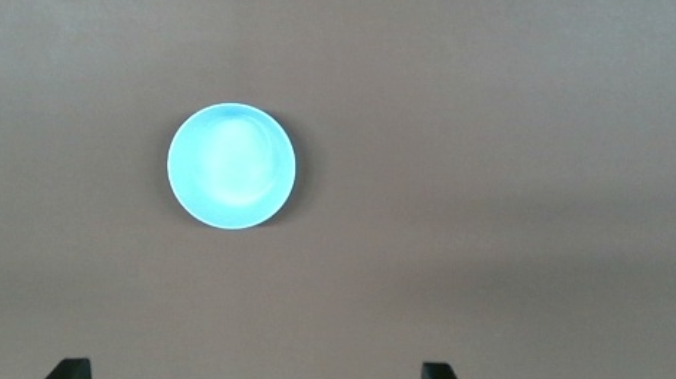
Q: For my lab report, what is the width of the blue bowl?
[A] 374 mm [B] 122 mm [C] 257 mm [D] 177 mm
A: [B] 122 mm
